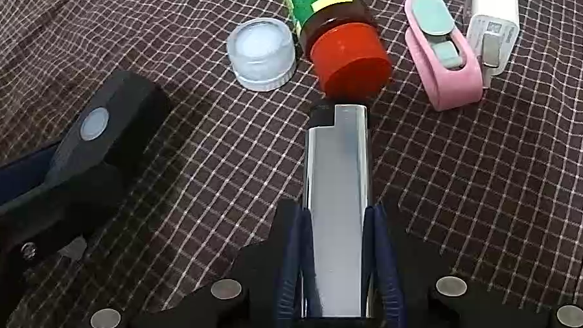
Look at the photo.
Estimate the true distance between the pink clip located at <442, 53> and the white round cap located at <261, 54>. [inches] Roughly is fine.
approx. 3 in
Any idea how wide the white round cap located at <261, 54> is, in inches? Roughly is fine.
approx. 1 in
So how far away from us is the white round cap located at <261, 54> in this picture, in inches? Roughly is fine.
approx. 6 in
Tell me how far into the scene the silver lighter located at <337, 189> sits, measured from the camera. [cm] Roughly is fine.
approx. 12 cm
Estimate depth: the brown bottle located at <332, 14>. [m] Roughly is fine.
approx. 0.14 m
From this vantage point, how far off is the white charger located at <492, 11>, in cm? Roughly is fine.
approx. 14 cm
